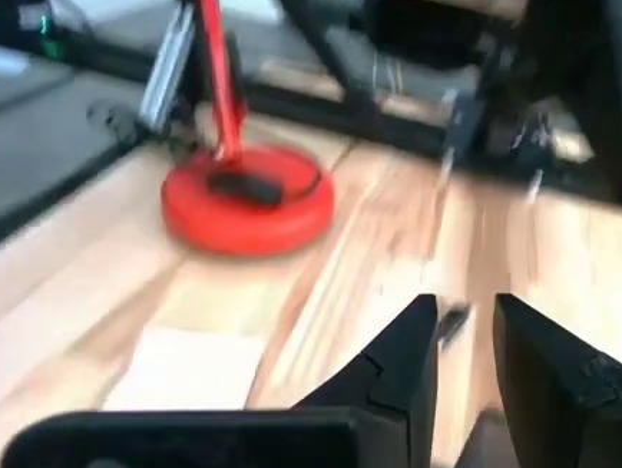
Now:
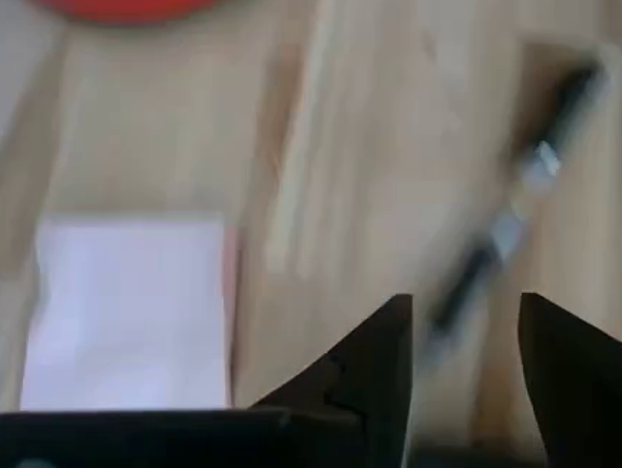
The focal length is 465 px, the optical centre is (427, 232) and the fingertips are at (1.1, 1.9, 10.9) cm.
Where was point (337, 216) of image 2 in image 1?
[318, 358]
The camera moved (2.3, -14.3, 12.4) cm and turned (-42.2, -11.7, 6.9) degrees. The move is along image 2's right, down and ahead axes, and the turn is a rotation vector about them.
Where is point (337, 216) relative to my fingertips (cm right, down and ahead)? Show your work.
In image 1: (318, 358)
Lens distortion: small
Without the rotation = (318, 358) rotated by (42.2, 11.7, -6.9) degrees = (409, 3)
Shift in y = 3 - 216 = -213 px
Pixels from centre = 3 - 232 = -229 px
Depth = (focal length * move down - pixels from centre * move ahead) / shift = (465 * (-14.3) - (-229) * 12.4) / (-213) = (-6649.5 - (-2839.6)) / (-213) = -3809.9 / (-213) = 17.9 cm
Right of the camera = (x - centre x) * depth / focal length = (337 - 427) * 17.9 / 465 = -3.5 cm
Down from the camera = (y - centre y) * depth / focal length = (216 - 232) * 17.9 / 465 = -0.6 cm
From the fingertips = (right, down, depth) - fingertips = (-3.5, -0.6, 17.9) - (1.1, 1.9, 10.9) = (-4.6, -2.5, 7.0) cm
Between the fingers? no
